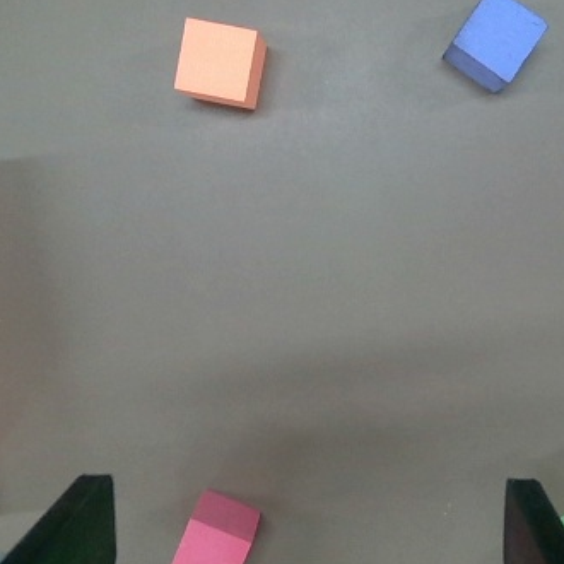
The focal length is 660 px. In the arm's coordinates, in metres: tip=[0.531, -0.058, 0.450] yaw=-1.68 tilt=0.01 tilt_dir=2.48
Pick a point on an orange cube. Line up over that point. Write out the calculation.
Orange cube: at (221, 60)
Going straight down, the gripper lands at: (347, 260)
Offset right in the picture ≈ -0.101 m
Offset up in the picture ≈ 0.175 m
Picture right, in the arm's axes = (cos(yaw), sin(yaw)) = (cos(-1.68), sin(-1.68)) = (-0.109, -0.994)
Picture up, in the arm's axes = (-sin(yaw), cos(yaw)) = (0.994, -0.109)
Move = offset right × picture right + offset up × picture up = -0.101 × (-0.109, -0.994) + 0.175 × (0.994, -0.109) = (0.185, 0.081) m
Target = tip + move = (0.531, -0.058) + (0.185, 0.081) = (0.716, 0.023) m
Distance to move = √(0.185² + 0.081²) = 0.202 m
Lined up already (within 0.02 m)? 0.202 ≥ 0.02, so no
